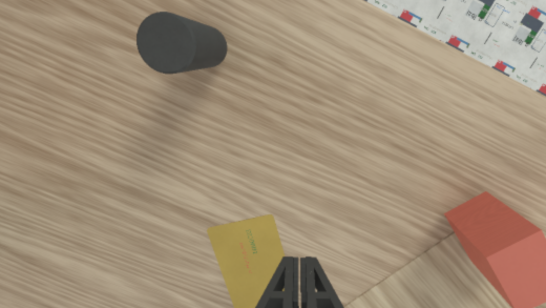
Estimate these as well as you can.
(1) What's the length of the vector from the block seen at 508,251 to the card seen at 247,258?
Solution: about 7.0 inches
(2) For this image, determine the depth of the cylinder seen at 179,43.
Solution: about 5.4 inches
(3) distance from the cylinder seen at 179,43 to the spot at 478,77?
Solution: about 7.6 inches
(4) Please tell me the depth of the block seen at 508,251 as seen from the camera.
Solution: about 7.2 inches
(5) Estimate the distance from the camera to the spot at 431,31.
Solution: about 38.9 inches
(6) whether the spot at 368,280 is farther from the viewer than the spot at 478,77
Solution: yes
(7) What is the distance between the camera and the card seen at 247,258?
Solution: about 10.1 inches
